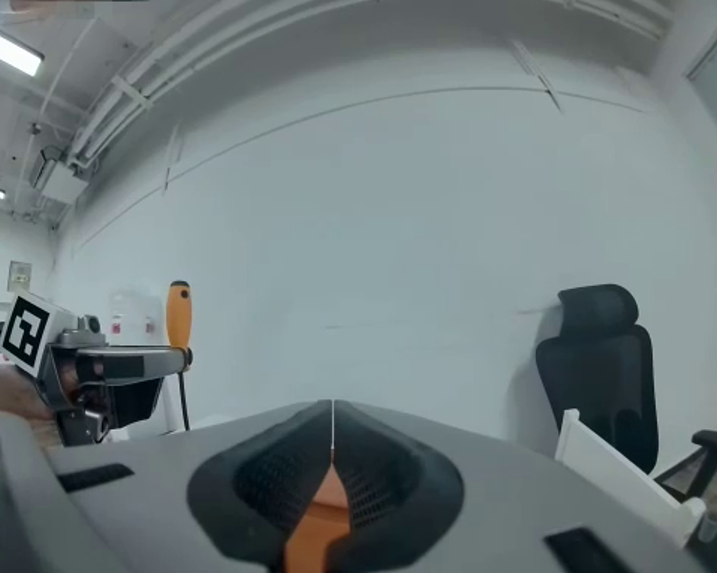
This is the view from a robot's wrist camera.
lens-to-point at column 292, row 138 distance ... 101.4cm
the point at column 138, row 261 distance to camera ... 122.8cm
estimated depth of the point at column 376, row 391 ... 81.0cm
depth of the point at column 541, row 237 ... 74.5cm
the point at column 523, row 151 z distance from camera ... 78.2cm
the point at column 213, row 298 distance from lens ... 101.4cm
